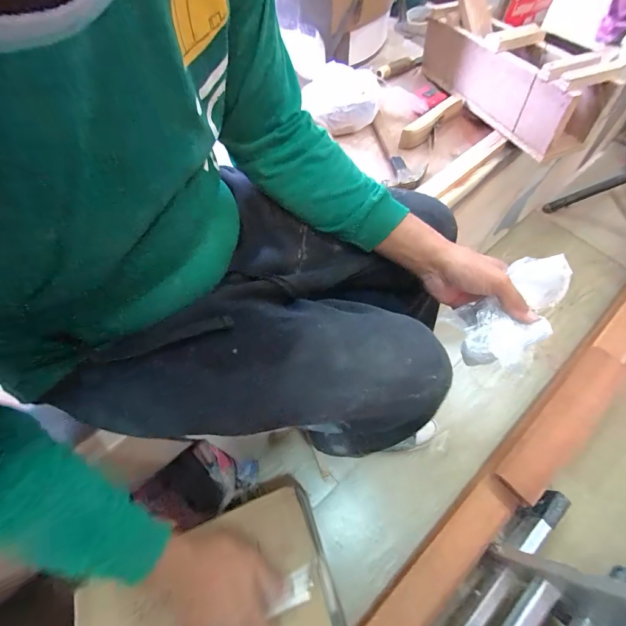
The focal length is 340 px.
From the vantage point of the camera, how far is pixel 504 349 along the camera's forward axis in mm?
387

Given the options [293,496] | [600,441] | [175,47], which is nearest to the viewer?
[175,47]

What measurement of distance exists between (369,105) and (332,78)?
170 mm

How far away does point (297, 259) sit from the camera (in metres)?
0.460

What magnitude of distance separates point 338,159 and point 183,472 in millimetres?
685

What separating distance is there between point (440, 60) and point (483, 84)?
0.145 meters

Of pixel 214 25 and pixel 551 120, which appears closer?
pixel 214 25

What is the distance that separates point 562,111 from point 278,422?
2.238ft

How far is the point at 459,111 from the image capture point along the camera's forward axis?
0.773 meters

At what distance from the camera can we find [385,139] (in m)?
0.776

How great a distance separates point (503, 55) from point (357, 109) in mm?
284

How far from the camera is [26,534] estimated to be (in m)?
0.292

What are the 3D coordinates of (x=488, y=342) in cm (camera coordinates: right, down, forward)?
(20.3, 3.4, 39.4)

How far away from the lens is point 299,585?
44.0 cm

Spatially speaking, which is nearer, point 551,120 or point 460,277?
point 460,277

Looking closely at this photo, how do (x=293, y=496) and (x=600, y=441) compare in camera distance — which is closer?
(x=293, y=496)

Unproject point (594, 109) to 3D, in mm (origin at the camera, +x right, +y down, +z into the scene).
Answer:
(498, -361, 601)

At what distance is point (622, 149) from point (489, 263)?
52.43 inches

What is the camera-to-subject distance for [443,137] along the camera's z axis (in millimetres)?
785

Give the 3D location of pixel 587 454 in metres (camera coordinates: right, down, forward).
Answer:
(0.641, 0.330, 0.790)

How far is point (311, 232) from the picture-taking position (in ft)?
1.530

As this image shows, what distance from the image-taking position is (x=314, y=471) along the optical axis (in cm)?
77.4

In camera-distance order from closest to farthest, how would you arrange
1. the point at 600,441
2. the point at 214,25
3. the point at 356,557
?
the point at 214,25, the point at 356,557, the point at 600,441
